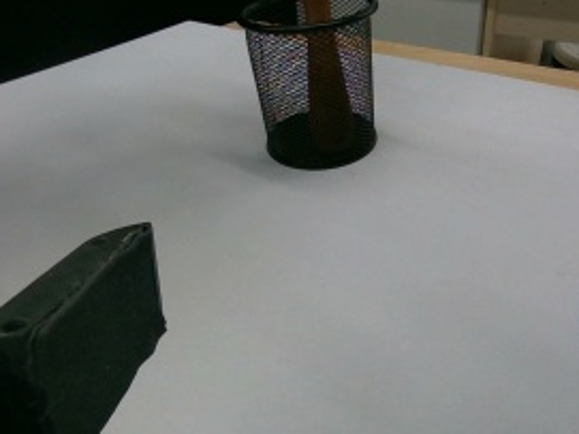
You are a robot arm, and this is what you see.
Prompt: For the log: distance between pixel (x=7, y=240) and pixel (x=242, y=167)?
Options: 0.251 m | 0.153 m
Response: 0.153 m

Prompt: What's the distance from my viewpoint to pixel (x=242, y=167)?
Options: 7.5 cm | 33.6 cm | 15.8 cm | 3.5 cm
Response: 33.6 cm

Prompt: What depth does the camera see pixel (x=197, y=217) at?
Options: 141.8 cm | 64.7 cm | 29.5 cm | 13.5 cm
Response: 29.5 cm

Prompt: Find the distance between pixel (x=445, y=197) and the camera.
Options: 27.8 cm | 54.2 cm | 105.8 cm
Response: 27.8 cm

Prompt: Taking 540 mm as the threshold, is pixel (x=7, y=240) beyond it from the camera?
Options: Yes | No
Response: No

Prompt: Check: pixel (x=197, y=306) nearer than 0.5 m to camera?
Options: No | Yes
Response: Yes

